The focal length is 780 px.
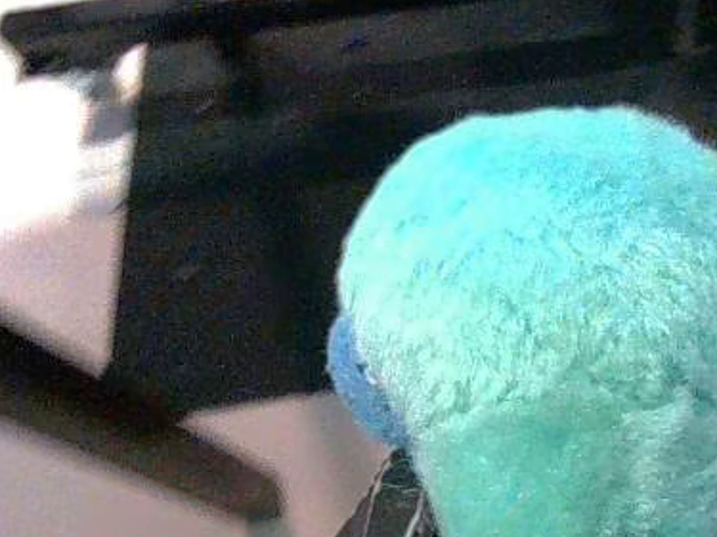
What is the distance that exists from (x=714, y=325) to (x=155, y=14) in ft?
3.269

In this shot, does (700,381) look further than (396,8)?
No

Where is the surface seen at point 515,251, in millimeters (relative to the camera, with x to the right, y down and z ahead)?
(15, -2, 73)

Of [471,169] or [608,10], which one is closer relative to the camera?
[471,169]

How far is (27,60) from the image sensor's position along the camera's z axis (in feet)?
3.473

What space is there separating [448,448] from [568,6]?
36.65 inches

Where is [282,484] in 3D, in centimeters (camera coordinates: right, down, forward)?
(-7.2, 20.6, 74.6)

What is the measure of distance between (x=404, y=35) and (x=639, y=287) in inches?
37.04

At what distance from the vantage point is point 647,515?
0.207ft

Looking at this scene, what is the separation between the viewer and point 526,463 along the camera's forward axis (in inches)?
2.65

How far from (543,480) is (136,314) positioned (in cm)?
86.2

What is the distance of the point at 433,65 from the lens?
930 millimetres

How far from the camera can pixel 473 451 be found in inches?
2.74

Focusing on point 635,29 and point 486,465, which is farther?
point 635,29

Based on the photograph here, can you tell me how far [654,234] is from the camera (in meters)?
0.071

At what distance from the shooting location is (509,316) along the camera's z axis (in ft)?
0.232

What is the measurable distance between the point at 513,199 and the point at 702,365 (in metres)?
0.024

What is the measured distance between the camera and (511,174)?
0.078 m

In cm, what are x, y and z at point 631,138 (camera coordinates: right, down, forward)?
(2.8, -1.3, 8.0)

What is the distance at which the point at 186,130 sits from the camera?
100.5 cm
